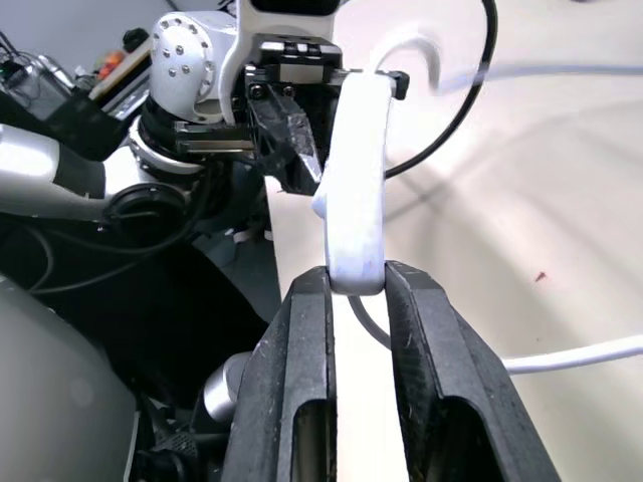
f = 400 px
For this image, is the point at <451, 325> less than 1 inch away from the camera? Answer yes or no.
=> No
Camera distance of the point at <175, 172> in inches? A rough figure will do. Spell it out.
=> Twelve inches
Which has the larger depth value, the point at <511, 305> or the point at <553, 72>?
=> The point at <553, 72>
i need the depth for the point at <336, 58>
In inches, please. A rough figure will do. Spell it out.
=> Seven inches
